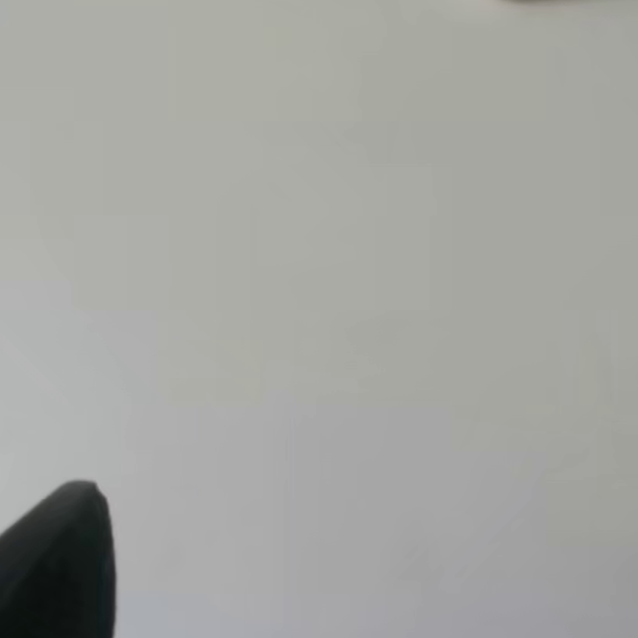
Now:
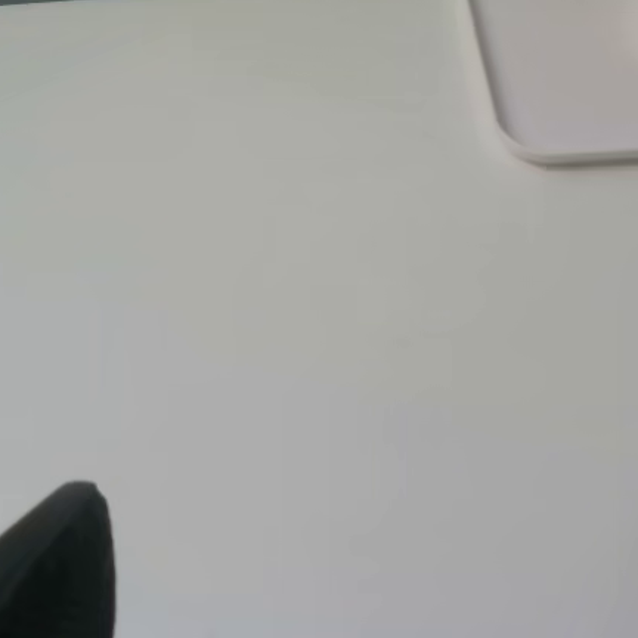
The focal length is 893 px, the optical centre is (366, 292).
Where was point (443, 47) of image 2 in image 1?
out of view
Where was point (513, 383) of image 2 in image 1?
[474, 262]
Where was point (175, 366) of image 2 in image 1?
[111, 256]
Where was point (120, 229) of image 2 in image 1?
[34, 87]
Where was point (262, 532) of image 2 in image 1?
[217, 438]
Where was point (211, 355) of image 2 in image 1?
[150, 241]
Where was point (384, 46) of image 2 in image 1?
out of view
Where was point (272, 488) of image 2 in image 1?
[225, 390]
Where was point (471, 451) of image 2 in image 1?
[430, 341]
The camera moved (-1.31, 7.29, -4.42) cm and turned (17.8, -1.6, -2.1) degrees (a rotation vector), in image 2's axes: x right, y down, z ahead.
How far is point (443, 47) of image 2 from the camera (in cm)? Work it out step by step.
In image 1: out of view, so can't triangulate
Depth by eye ≈ 63.4 cm
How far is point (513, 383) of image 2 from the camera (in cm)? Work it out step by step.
In image 1: (474, 262)
Lens distortion: small
Corrected for the turn = (474, 262) rotated by (-17.8, 1.6, 2.1) degrees = (500, 551)
Parallax in y = 551 - 383 = 168 px
Pixels from centre = 551 - 292 = 259 px
Depth = (focal length · move down - pixels from centre · move ahead) / parallax = (893 · 7.29 - 259 · (-4.42)) / 168 = (6509.97 - (-1144.78)) / 168 = 7654.75 / 168 = 45.6 cm
